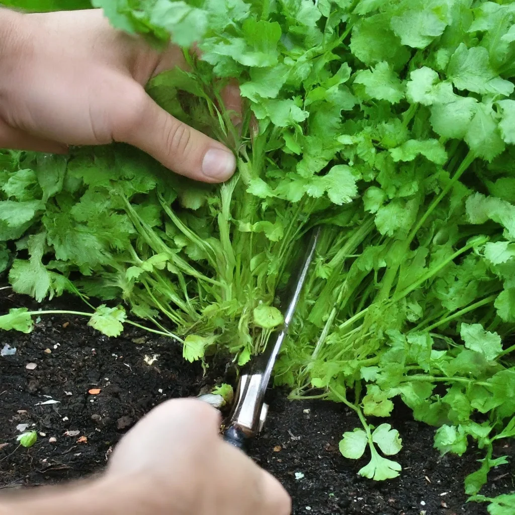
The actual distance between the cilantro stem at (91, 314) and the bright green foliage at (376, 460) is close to 181 mm.
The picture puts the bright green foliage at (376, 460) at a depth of 394 mm.
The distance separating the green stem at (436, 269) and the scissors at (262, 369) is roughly 115 mm.
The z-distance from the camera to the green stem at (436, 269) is 410 mm.
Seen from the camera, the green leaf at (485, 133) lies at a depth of 376 mm.
